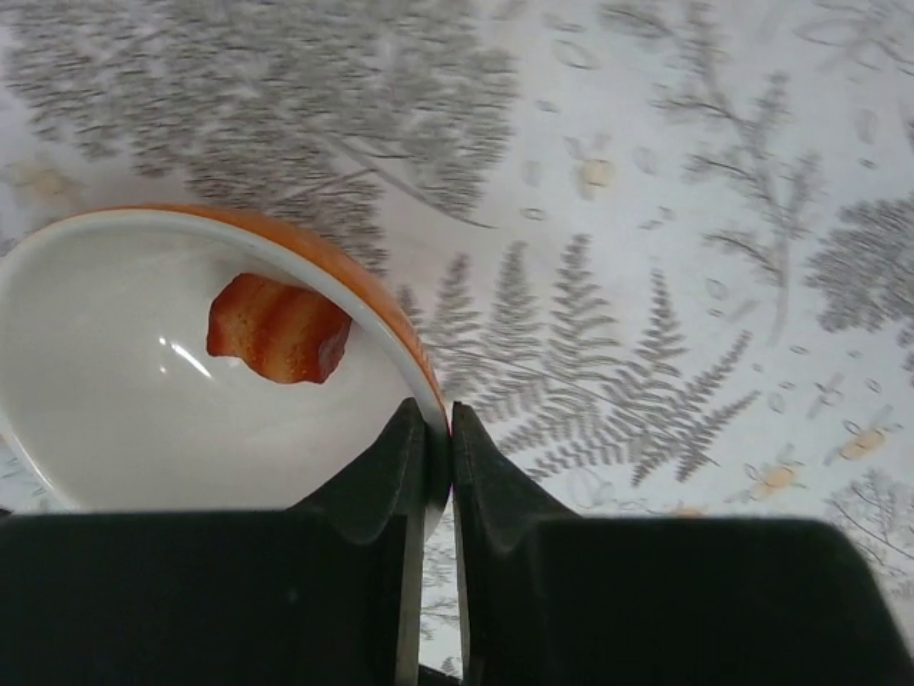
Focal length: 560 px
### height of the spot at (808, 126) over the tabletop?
0 mm

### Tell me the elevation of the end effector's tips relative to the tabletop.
46 mm

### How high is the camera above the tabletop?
164 mm

